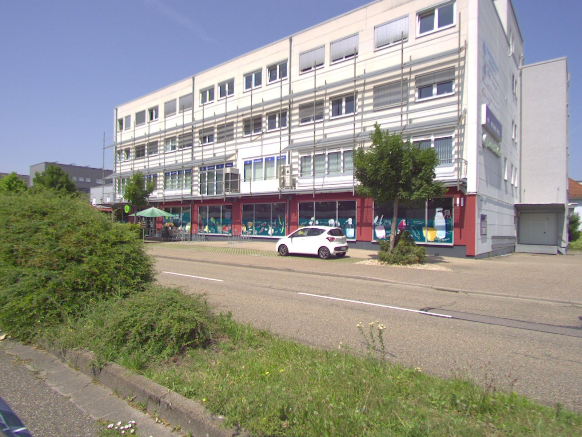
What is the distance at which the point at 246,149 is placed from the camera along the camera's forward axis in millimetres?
27500

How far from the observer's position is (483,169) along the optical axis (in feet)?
62.9

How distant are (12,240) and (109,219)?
1.33 meters

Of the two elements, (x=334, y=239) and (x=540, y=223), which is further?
(x=540, y=223)

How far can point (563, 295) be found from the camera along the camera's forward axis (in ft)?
29.3

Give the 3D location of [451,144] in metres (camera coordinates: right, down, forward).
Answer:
(8.01, -3.62, 18.44)

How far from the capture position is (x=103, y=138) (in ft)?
129

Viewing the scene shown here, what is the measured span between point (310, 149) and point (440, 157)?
10.8m

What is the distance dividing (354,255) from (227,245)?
379 inches

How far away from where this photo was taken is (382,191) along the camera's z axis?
1487cm

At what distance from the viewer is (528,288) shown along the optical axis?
32.5ft

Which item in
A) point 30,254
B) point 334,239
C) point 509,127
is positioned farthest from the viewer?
point 509,127

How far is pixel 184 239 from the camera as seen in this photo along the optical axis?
28314 millimetres

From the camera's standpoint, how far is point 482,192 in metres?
19.0

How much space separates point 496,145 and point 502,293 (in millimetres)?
14480

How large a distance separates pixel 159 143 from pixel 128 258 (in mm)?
32129

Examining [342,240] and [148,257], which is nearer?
[148,257]

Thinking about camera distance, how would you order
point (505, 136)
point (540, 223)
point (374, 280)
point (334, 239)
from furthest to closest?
1. point (540, 223)
2. point (505, 136)
3. point (334, 239)
4. point (374, 280)

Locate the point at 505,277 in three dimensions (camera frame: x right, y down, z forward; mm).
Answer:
(6632, 1786, 11539)

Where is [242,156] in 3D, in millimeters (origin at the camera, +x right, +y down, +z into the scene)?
(-3759, -4599, 27769)

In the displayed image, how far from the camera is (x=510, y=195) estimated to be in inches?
1041

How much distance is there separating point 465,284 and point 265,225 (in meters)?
17.3

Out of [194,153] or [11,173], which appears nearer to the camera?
[194,153]
